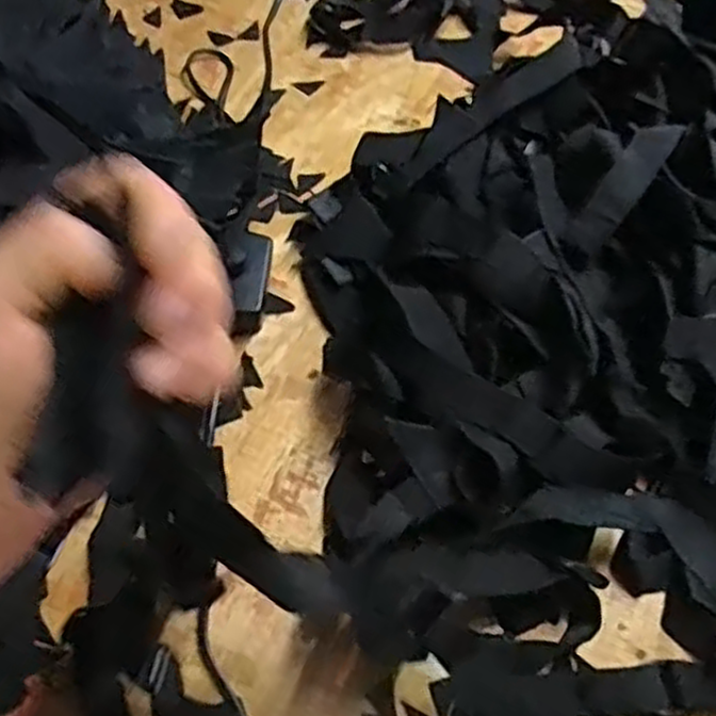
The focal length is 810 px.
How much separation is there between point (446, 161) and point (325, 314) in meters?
0.14

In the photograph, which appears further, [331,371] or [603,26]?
[603,26]

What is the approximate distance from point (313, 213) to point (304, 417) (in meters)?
0.17

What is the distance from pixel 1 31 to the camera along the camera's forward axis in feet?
1.68

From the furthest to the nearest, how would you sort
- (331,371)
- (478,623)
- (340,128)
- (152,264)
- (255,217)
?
(340,128)
(255,217)
(331,371)
(478,623)
(152,264)

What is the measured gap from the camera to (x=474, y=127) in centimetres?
58.9

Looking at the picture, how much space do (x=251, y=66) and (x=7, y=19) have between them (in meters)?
0.25

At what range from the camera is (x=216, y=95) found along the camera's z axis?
0.72 meters

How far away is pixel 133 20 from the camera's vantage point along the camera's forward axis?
0.75 meters

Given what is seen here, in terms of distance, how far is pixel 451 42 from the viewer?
765 mm

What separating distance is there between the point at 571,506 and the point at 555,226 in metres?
0.18

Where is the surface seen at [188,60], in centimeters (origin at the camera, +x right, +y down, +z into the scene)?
(-15.2, -26.3, 72.6)

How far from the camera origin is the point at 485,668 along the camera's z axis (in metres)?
0.48

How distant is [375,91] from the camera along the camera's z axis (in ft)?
2.40

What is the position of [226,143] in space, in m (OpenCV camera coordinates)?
(-0.093, -0.150, 0.574)

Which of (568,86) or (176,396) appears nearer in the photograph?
(176,396)

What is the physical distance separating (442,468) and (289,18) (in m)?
0.48

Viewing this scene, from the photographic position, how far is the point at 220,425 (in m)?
0.54

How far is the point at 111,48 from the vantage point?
0.55 metres

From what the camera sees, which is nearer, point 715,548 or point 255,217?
point 715,548

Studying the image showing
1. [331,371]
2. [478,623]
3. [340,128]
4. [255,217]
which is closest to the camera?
[478,623]

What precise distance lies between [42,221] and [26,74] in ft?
1.11

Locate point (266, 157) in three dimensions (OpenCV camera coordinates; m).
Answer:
(-0.076, -0.165, 0.677)
